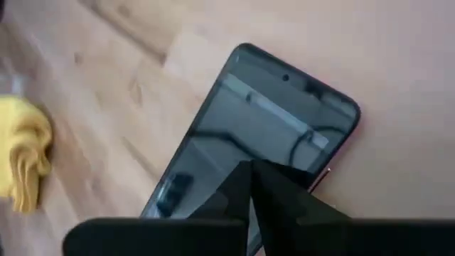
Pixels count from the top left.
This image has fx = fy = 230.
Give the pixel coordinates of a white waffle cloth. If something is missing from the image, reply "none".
none

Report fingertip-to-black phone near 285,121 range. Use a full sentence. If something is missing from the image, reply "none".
The Euclidean distance from the gripper fingertips to the black phone near 285,121 is 27 mm.

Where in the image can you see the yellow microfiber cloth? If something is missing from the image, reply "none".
25,160

